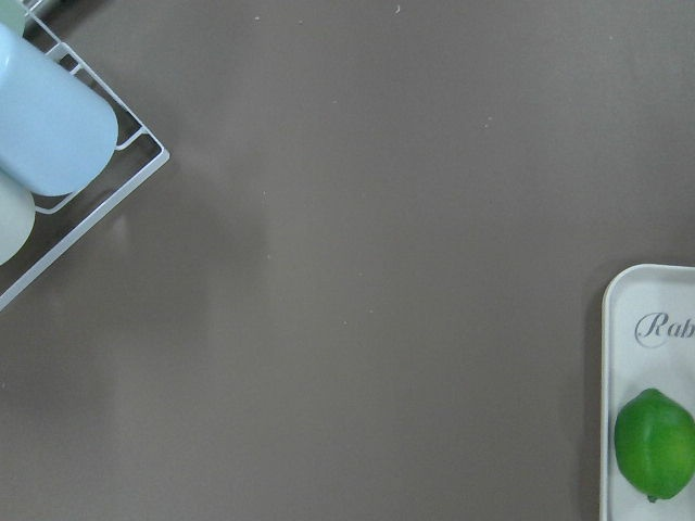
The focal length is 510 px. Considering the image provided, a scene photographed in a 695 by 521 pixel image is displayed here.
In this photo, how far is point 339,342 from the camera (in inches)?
15.34

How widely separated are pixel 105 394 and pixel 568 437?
1.154ft

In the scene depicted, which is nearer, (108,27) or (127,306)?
(127,306)

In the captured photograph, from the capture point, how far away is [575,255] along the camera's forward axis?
15.71 inches

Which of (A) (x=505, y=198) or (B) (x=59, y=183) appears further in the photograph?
(A) (x=505, y=198)

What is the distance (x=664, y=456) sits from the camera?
1.128ft

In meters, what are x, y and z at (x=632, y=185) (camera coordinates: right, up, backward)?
(0.230, 0.063, -0.407)

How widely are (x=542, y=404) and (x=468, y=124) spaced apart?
22.9 centimetres

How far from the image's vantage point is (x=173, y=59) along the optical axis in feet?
1.385

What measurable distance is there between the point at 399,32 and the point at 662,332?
321 millimetres

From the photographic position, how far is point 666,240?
0.401 m

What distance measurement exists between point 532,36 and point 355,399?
33.4cm

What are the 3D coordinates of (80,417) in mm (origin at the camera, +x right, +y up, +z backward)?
(-202, -117, -382)

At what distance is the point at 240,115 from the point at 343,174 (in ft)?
0.323

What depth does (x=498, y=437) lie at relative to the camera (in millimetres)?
380

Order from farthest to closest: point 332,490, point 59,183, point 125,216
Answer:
point 125,216 → point 332,490 → point 59,183

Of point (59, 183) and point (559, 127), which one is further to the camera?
point (559, 127)

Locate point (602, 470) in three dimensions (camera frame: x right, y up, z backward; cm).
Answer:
(18.7, -15.2, -37.1)

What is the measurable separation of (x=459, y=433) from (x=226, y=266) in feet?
0.723

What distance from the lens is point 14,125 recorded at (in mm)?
266

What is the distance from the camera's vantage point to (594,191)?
40.6 cm

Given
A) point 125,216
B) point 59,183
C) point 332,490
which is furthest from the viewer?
point 125,216

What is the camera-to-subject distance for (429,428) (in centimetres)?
38.1
